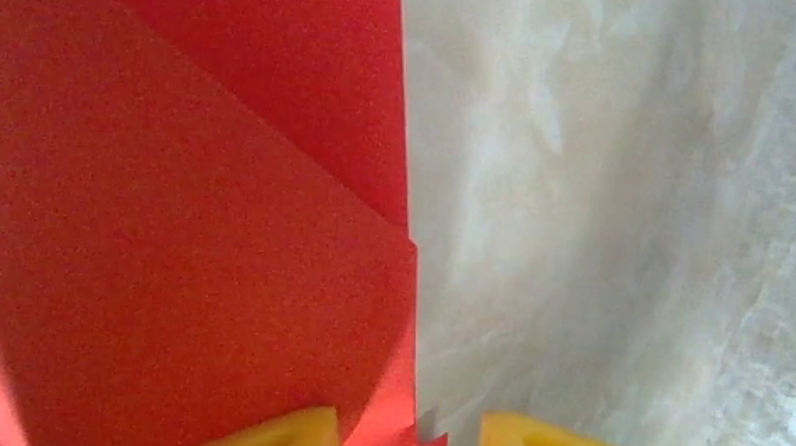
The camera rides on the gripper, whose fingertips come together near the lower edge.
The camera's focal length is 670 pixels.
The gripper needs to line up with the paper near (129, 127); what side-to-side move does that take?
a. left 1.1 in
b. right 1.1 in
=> a
